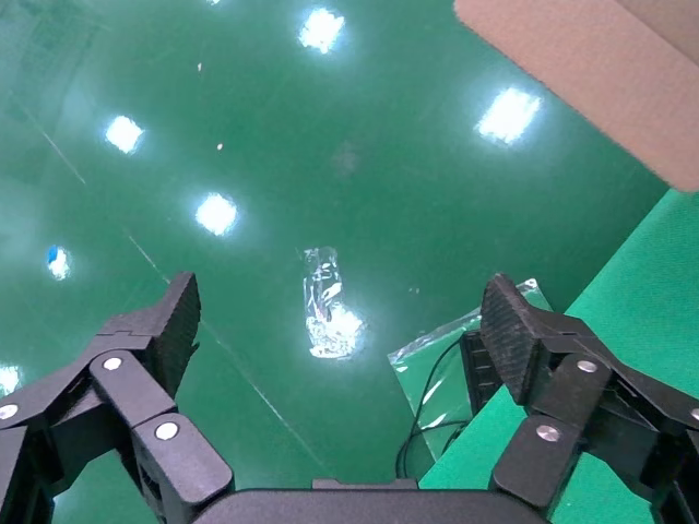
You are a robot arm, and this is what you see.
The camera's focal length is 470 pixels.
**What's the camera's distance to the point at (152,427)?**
approx. 8.3 centimetres

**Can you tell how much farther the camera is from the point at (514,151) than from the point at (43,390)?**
approx. 20.6 centimetres

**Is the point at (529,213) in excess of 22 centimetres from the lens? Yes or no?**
yes

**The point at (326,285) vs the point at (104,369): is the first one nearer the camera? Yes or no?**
no

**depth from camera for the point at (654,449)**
approx. 10.3 centimetres

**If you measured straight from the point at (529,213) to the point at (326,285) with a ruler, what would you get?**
approx. 13.7 centimetres

